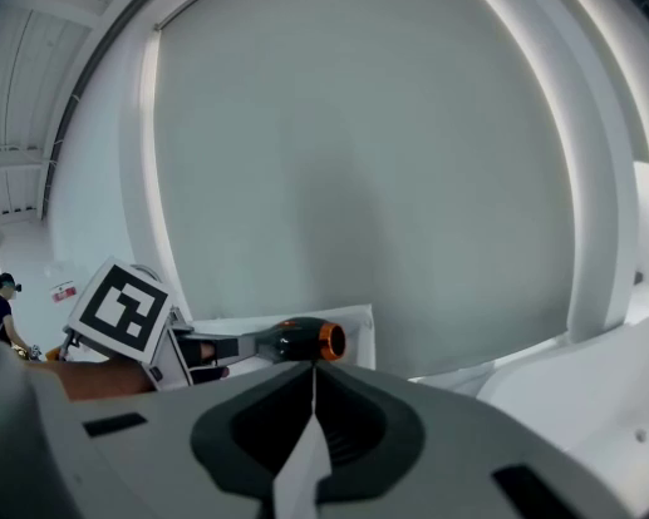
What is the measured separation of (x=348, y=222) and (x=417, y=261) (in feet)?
0.697

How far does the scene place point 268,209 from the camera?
20.88 inches

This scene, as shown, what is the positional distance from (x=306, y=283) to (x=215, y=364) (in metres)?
0.408

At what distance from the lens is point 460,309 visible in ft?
1.582

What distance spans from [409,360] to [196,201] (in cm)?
90.1

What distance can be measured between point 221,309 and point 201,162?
1.754 ft

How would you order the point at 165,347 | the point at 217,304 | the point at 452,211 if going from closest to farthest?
the point at 165,347, the point at 452,211, the point at 217,304

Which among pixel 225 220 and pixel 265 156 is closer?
pixel 265 156

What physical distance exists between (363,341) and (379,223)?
302 millimetres

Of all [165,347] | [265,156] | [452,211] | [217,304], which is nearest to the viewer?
[165,347]

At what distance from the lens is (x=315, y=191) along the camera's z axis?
495 mm

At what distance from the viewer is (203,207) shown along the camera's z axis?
574 mm

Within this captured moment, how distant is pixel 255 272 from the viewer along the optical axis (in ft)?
1.899

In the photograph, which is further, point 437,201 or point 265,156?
point 265,156

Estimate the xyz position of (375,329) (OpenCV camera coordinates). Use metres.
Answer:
(0.155, 0.208, 0.540)

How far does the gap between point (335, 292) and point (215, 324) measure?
356 mm

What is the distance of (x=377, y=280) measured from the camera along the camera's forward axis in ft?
1.682

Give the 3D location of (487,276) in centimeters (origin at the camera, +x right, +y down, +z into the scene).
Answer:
(46.7, 4.6, 45.0)

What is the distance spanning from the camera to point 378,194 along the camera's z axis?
0.468 meters

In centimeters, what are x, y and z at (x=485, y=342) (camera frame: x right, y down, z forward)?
(52.1, 26.5, 48.0)

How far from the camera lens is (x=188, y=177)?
565mm

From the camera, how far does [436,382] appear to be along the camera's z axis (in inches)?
19.50

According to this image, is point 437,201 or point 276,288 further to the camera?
point 276,288
